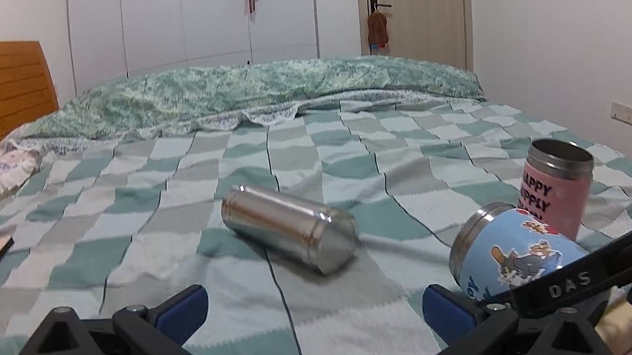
Width across the steel cup, please. A rough figure will do.
It's about 6 cm across.
Estimate the distance from the camera to the steel cup. A rough figure will do.
I'd estimate 32 cm.
